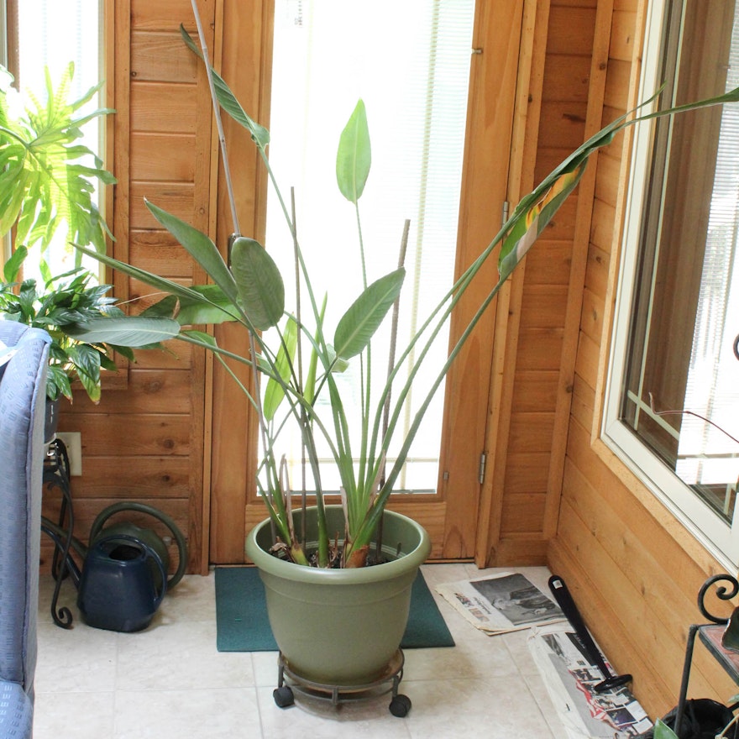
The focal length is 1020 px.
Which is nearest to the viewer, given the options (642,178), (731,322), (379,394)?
(731,322)

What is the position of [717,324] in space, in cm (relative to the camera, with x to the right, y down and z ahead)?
(70, -9, 204)

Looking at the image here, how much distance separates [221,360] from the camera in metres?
2.40

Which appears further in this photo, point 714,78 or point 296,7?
point 296,7

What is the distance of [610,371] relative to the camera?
2.52m

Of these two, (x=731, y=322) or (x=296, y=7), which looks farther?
(x=296, y=7)

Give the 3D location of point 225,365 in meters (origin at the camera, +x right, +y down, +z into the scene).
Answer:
(-0.34, -0.01, 2.39)

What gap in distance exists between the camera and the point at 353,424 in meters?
2.84

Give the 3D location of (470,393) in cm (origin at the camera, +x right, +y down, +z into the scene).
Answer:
(29, 7, 291)

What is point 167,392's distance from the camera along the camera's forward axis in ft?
9.06

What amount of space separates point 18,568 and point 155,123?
1484 mm

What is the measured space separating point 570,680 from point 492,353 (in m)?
0.91

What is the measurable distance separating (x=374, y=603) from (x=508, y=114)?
1327 mm

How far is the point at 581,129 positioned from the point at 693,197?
0.69 m

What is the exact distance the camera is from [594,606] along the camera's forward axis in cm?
271

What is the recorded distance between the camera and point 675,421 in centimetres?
221

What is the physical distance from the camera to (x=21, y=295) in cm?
228

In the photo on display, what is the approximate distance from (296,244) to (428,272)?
0.65 meters

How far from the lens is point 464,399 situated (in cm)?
291

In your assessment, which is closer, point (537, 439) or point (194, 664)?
point (194, 664)

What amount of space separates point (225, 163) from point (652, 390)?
109 centimetres

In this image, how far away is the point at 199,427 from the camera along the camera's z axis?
9.12ft

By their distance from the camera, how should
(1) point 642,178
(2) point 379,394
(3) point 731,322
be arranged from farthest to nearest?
(2) point 379,394, (1) point 642,178, (3) point 731,322
